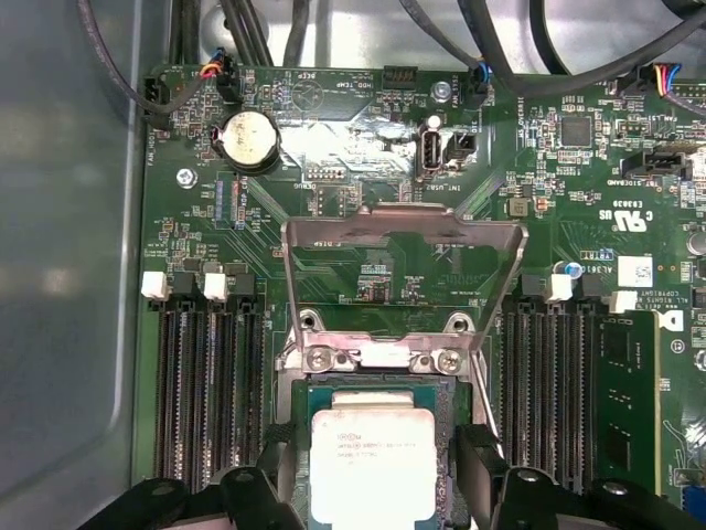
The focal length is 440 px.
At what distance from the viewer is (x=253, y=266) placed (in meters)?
0.162

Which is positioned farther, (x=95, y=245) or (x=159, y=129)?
(x=159, y=129)

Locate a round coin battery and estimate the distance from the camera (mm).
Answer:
(245, 141), 159 mm

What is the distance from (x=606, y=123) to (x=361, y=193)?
0.099 m

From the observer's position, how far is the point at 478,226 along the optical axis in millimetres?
164

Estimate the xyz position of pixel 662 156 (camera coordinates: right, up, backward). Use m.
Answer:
(0.112, 0.041, -0.156)

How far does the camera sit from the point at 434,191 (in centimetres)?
16.5

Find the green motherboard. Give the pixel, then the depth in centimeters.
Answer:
(364,165), 16.5 centimeters

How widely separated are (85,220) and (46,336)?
0.037 metres

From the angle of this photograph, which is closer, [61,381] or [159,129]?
[61,381]

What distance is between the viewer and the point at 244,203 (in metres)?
0.164

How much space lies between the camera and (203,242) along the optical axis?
0.163 m

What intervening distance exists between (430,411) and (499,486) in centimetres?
5.1

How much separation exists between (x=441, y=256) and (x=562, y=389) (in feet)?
0.213

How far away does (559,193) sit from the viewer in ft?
0.542

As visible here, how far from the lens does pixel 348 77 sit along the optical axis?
16.7 centimetres

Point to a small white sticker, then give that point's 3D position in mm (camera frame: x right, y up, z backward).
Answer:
(637, 271), at (108, 0, -164)

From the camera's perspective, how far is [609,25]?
7.20 inches

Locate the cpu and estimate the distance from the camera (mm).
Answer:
(372, 463), 146 mm

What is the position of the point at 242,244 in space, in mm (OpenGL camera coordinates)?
(-41, 10, -163)
